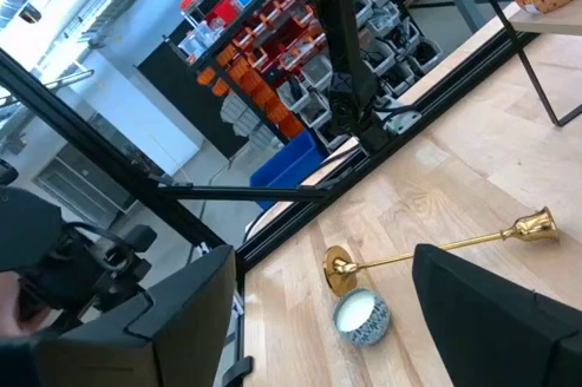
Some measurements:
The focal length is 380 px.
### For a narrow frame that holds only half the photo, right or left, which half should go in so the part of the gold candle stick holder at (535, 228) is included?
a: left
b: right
b

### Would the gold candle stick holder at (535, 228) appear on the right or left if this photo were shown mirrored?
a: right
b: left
b

